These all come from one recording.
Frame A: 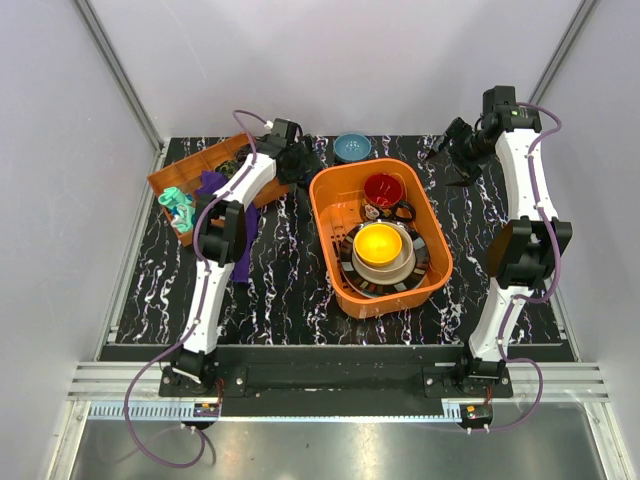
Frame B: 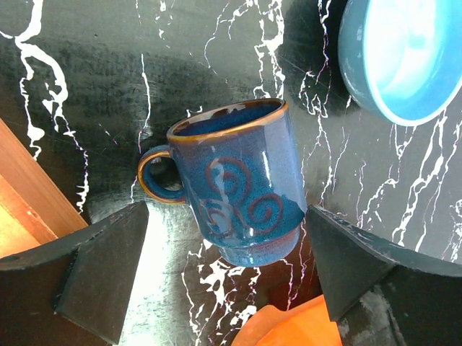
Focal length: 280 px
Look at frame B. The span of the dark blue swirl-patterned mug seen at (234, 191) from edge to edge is 7.7 cm.
